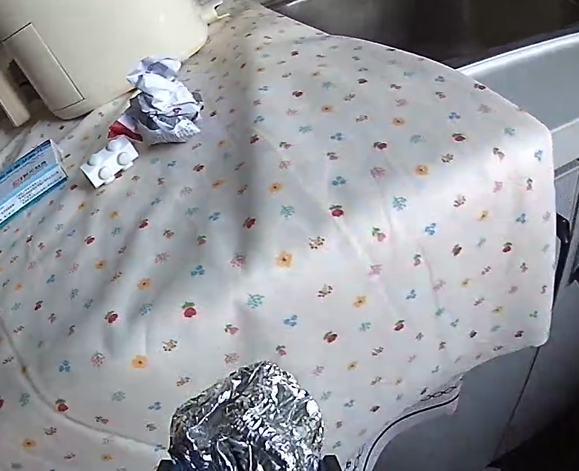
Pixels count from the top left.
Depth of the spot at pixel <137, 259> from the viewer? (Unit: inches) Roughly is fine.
The depth is 10 inches.
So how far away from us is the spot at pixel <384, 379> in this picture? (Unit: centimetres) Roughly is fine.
Roughly 28 centimetres.
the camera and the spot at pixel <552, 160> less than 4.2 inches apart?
no
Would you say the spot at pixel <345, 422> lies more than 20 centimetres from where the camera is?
yes
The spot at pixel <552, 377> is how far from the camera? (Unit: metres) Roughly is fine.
About 0.60 metres.
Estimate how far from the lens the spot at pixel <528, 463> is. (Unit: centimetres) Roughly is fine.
Around 86 centimetres.
